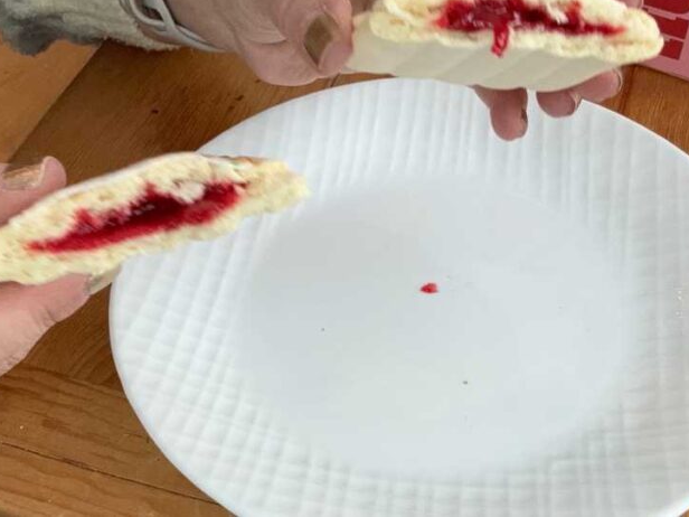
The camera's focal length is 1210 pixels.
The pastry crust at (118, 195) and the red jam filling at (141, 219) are 1.0 cm apart.
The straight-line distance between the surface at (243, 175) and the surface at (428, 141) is 12.5 cm.
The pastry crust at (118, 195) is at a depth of 30.7 cm.
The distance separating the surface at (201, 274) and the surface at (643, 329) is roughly 14.2 cm.
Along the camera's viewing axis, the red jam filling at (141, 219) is 31.4 cm out.
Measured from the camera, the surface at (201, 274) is 39.5 cm away.
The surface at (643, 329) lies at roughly 37.8 cm from the camera.
